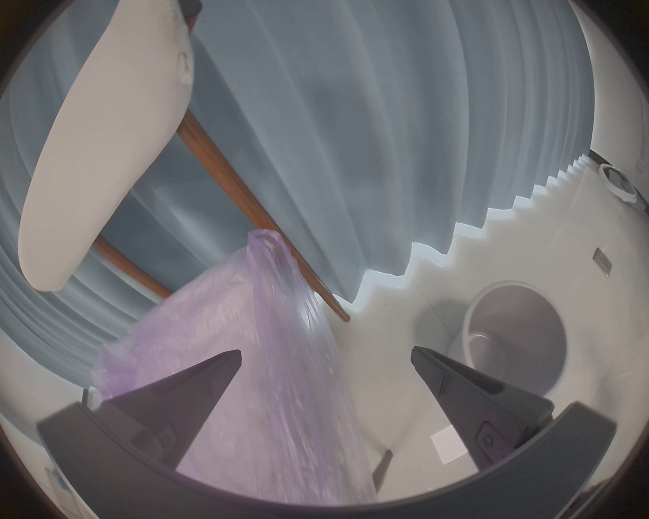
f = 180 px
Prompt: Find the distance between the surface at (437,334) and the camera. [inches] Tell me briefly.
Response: The surface at (437,334) sits 17.8 in from the camera.

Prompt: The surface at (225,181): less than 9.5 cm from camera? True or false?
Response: False.

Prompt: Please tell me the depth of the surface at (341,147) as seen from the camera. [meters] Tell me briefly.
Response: The distance between the lens and the surface at (341,147) is 0.352 m.

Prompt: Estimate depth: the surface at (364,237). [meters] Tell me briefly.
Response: The surface at (364,237) lies at roughly 0.533 m from the camera.

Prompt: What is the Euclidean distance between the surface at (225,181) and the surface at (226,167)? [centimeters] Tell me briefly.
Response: Measured in 3D, the distance from the surface at (225,181) to the surface at (226,167) is 1.8 cm.

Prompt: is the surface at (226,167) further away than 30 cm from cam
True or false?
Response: False.

